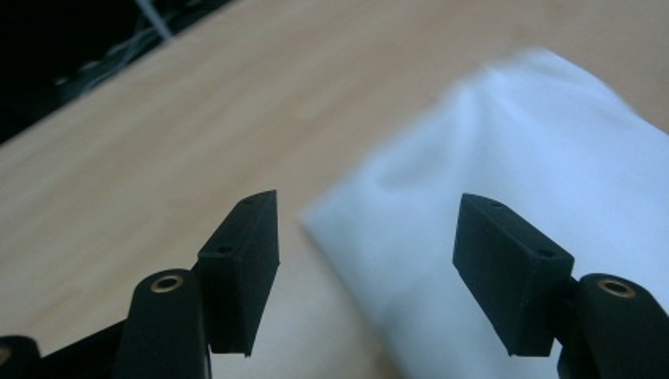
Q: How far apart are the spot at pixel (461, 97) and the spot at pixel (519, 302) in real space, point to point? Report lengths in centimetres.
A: My estimate is 17.4cm.
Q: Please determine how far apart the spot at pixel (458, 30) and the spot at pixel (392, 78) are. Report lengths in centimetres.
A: Around 6.6cm.
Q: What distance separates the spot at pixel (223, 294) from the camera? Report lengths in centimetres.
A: Estimated at 7.0cm.
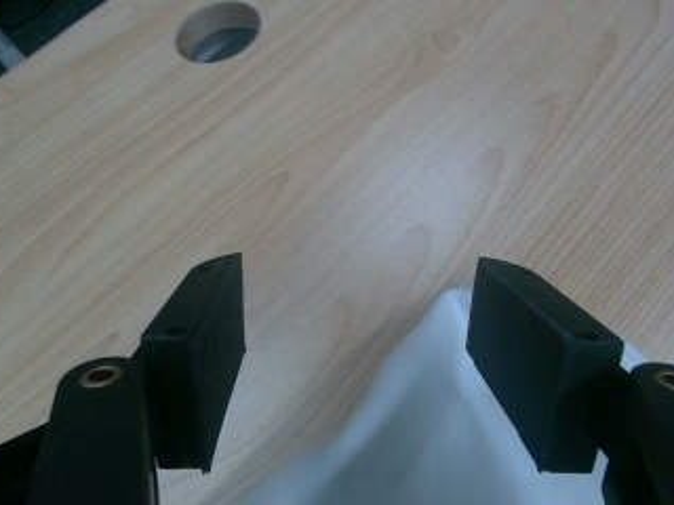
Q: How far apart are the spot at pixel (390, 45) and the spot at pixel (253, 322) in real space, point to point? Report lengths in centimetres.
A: My estimate is 15.4cm.
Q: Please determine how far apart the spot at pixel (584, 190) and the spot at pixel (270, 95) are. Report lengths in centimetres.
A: Around 14.7cm.
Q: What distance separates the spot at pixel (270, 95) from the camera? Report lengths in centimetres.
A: Estimated at 22.6cm.
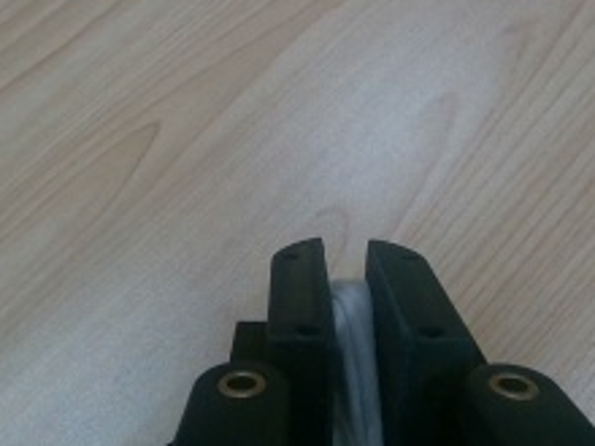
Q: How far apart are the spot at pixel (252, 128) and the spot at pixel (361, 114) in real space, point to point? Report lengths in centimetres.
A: My estimate is 3.4cm.
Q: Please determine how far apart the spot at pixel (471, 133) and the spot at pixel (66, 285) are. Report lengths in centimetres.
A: Around 12.7cm.
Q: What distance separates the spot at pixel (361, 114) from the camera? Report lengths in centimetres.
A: Estimated at 18.2cm.
